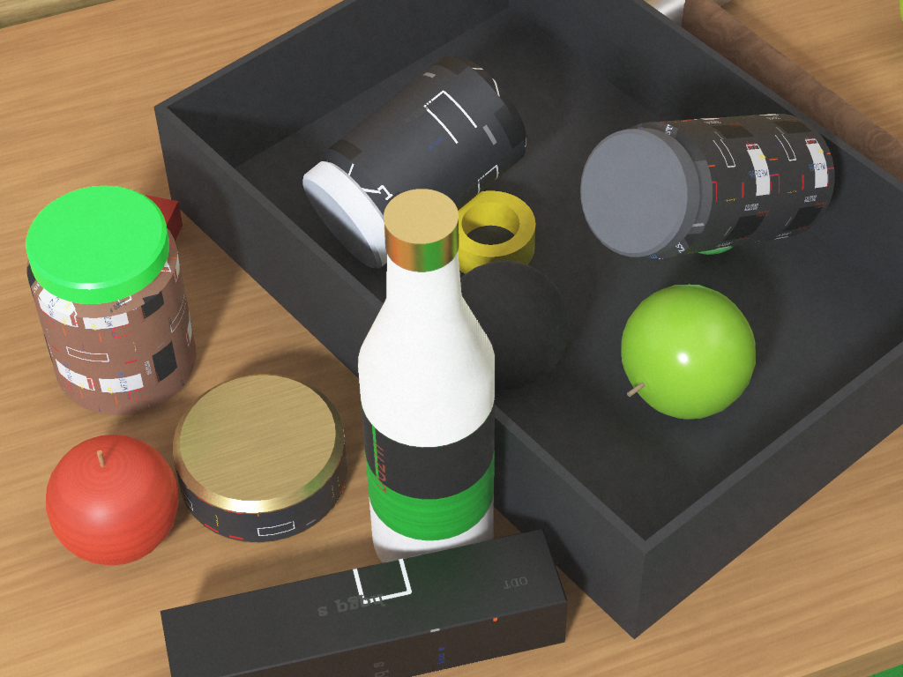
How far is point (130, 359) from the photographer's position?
0.928 metres

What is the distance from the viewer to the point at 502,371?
93.3cm

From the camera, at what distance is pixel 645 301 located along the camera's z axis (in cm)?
93.7

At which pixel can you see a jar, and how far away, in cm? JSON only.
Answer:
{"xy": [705, 184], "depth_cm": 86.6}

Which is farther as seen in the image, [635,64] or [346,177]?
[635,64]

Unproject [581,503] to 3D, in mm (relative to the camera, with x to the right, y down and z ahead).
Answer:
(59, 75, 846)

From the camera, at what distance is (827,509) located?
925 mm

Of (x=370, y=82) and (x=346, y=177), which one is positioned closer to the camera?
(x=346, y=177)

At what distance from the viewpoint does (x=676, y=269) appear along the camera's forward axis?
1023 millimetres

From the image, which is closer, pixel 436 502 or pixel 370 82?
pixel 436 502

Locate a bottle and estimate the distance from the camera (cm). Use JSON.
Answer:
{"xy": [427, 391], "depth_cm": 78.7}

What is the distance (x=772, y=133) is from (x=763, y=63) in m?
0.181

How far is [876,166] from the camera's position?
3.185 ft

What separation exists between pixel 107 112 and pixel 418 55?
0.191 metres

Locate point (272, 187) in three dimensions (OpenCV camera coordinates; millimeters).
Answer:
(-103, -87, 1066)

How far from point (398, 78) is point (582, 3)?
0.394 ft

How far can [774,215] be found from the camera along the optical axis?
0.922 m

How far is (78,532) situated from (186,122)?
261 millimetres

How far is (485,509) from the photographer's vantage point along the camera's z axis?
87.6 cm
